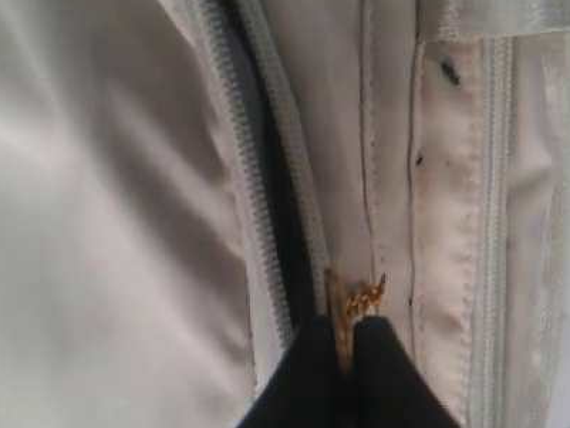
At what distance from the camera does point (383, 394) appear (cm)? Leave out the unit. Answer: 9.0
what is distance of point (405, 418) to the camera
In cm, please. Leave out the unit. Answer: 8.5
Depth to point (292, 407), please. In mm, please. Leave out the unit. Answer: 88
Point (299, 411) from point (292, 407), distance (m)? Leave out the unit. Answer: 0.001
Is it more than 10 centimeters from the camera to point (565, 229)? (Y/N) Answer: Y
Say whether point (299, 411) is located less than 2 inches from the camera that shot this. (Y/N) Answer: N
